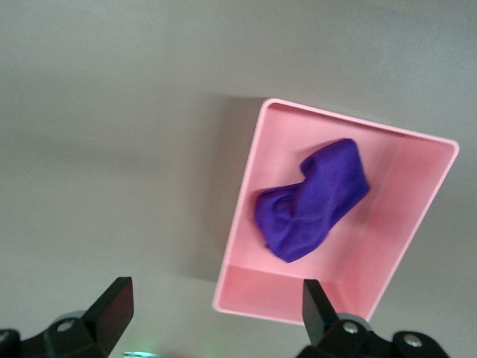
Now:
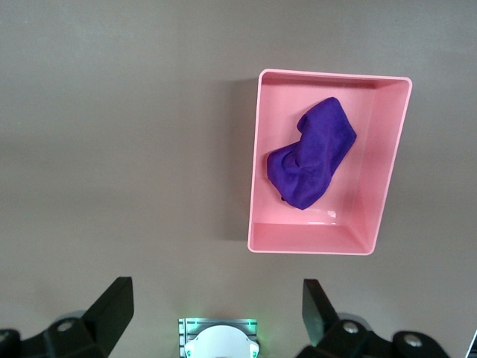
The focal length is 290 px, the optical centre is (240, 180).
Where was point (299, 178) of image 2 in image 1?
[291, 227]
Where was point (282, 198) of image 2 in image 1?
[267, 245]
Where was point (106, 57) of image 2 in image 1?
[66, 38]
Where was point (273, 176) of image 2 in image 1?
[261, 220]
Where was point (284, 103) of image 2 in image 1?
[289, 135]
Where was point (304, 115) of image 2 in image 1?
[311, 156]
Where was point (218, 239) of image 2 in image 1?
[183, 276]
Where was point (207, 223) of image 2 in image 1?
[173, 257]
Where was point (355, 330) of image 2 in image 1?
on the gripper
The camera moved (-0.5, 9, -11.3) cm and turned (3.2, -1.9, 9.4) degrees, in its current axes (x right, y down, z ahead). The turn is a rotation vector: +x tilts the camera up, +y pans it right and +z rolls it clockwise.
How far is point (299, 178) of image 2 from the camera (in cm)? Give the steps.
Match in image 1: (291, 227)
Lens distortion: small
Corrected for the turn = (291, 227) rotated by (-3.2, 1.9, -9.4) degrees = (310, 234)
Disparity in y = 234 - 178 = 56 px
Pixels from centre = 234 - 180 = 54 px
Depth = (focal length × move down - pixels from centre × move ahead) / disparity = (290 × 9 - 54 × (-11.3)) / 56 = (2610 - (-610.2)) / 56 = 3220.2 / 56 = 57.5 cm
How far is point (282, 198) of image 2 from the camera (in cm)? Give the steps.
Match in image 1: (267, 245)
Lens distortion: small
Corrected for the turn = (267, 245) rotated by (-3.2, 1.9, -9.4) degrees = (289, 256)
Disparity in y = 256 - 198 = 58 px
Pixels from centre = 256 - 180 = 76 px
Depth = (focal length × move down - pixels from centre × move ahead) / disparity = (290 × 9 - 76 × (-11.3)) / 58 = (2610 - (-858.8)) / 58 = 3468.8 / 58 = 59.8 cm
